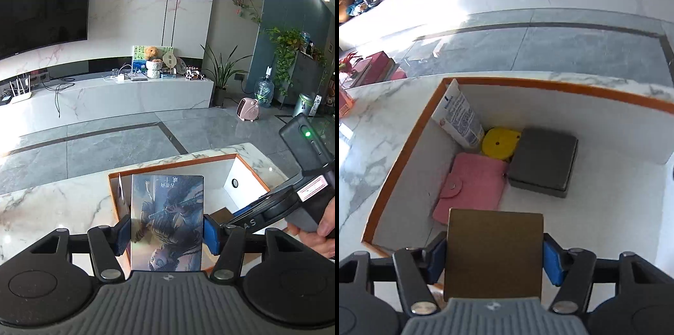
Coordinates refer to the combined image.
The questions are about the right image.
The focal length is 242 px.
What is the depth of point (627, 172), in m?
0.282
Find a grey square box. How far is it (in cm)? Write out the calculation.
Location: (545, 162)
Opposite edges: (513, 153), (572, 167)
Apparent size = √((572 − 513)² + (167 − 153)²) = 61 px
Real size ≈ 7.5 cm
Depth = focal length × real size / apparent size = 242 × 7.5 / 61 = 29.8 cm
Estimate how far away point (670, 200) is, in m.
0.228
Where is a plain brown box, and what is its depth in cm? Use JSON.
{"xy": [495, 254], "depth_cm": 11.6}
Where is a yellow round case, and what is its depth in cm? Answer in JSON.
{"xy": [499, 143], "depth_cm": 33.0}
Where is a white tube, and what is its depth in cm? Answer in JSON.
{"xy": [461, 119], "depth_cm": 29.6}
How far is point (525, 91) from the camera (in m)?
0.253
